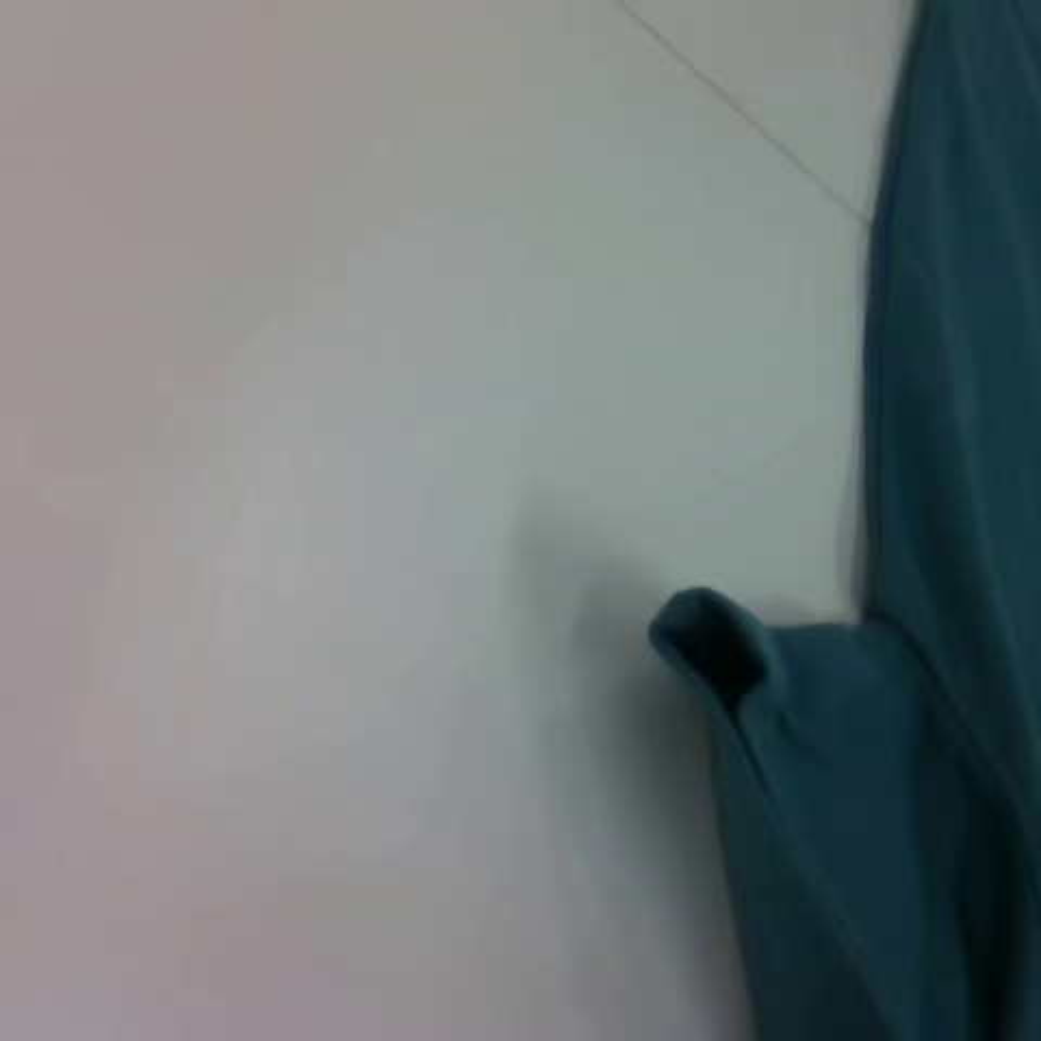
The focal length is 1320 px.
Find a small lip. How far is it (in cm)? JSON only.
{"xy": [716, 647], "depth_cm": 24.0}
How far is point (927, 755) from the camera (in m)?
0.26
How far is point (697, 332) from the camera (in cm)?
27.5
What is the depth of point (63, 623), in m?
0.17
